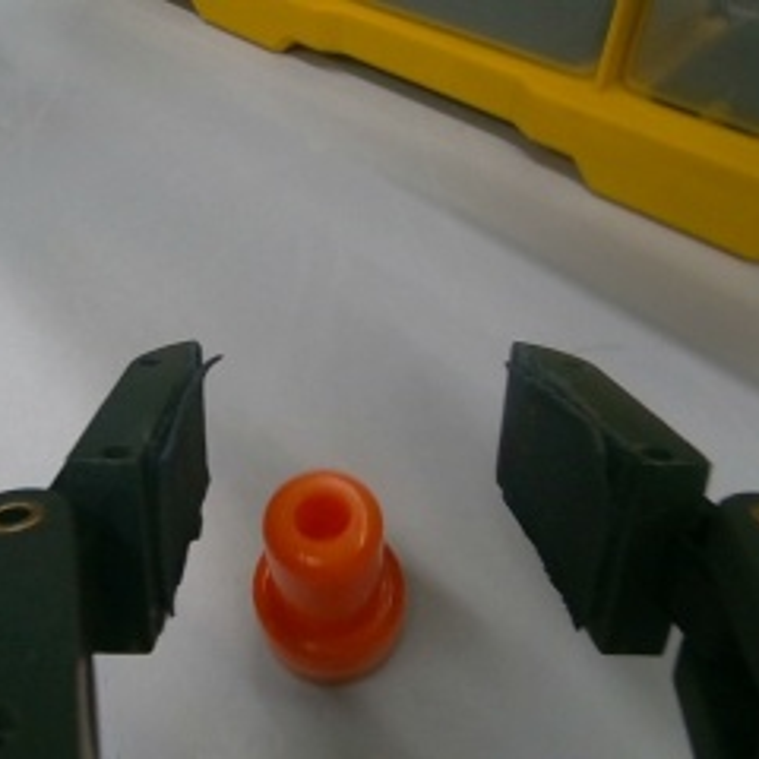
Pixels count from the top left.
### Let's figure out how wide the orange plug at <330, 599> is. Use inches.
The real-world width of the orange plug at <330, 599> is close to 1.0 in.

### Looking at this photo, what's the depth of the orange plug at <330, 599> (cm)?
The orange plug at <330, 599> lies at roughly 10.3 cm from the camera.

